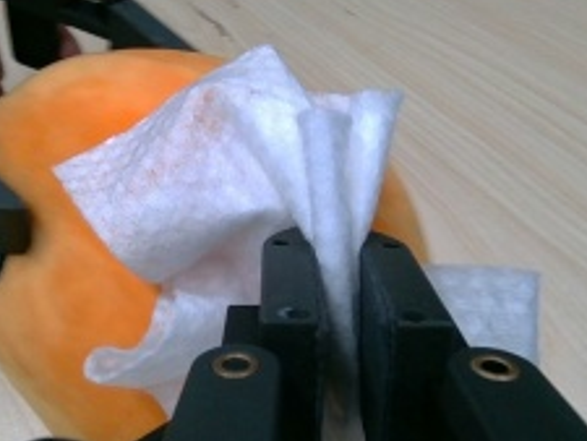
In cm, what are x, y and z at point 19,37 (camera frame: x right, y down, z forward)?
(-9.6, -6.4, 19.6)

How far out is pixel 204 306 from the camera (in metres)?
0.111

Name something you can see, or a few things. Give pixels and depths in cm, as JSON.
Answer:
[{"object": "toy", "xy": [48, 285], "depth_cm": 11.6}, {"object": "wipe", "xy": [230, 181], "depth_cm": 11.0}]

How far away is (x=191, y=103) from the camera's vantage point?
119 millimetres

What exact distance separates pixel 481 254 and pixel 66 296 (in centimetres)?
17.5

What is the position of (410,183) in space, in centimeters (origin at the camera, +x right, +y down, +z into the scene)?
(5.4, -1.7, 26.8)

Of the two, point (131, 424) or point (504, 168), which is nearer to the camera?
point (131, 424)

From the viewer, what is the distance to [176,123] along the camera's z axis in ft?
0.383

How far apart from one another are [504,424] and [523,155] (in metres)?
0.244

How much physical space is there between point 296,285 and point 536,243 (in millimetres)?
187

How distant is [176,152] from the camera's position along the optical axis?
0.114 meters

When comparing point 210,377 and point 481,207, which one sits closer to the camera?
point 210,377

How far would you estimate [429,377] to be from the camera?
74 millimetres

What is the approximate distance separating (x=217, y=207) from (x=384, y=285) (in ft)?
0.127

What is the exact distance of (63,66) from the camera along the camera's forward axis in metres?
0.152

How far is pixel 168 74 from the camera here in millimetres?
149

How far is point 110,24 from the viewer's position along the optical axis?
17.4cm

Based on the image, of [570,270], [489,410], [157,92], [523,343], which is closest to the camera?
[489,410]
